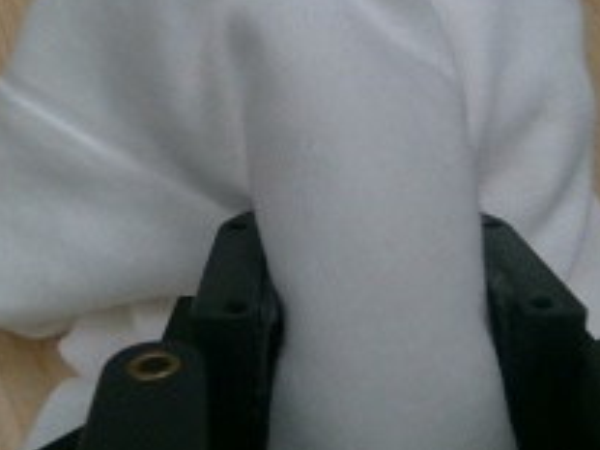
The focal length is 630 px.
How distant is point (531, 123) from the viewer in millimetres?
120

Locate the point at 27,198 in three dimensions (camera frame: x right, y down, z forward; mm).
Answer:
(-49, -5, 112)

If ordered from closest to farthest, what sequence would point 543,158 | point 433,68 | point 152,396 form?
point 152,396 → point 433,68 → point 543,158

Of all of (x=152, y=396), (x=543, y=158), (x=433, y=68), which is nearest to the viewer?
(x=152, y=396)

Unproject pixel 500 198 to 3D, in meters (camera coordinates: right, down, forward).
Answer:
(0.038, -0.005, 0.118)

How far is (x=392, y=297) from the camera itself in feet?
0.245

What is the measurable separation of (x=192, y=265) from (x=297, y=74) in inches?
1.81

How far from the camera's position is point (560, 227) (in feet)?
0.417

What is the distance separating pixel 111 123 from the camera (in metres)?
0.104

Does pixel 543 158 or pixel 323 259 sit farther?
pixel 543 158

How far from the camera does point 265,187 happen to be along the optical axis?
0.274ft

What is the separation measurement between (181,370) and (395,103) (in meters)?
0.043

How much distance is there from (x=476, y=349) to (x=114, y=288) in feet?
0.230

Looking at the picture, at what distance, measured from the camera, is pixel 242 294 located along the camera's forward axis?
0.078 meters

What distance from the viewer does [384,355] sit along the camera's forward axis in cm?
7.3

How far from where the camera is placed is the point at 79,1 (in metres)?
0.099

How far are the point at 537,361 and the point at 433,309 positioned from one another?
1.4cm

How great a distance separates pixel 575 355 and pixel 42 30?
0.094 m

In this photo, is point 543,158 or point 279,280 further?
point 543,158

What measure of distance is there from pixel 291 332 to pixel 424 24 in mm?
47

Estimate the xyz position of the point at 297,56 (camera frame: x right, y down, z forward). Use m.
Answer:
(0.000, -0.022, 0.083)

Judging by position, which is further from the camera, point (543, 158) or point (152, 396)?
point (543, 158)

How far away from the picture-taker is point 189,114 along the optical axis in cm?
9.5
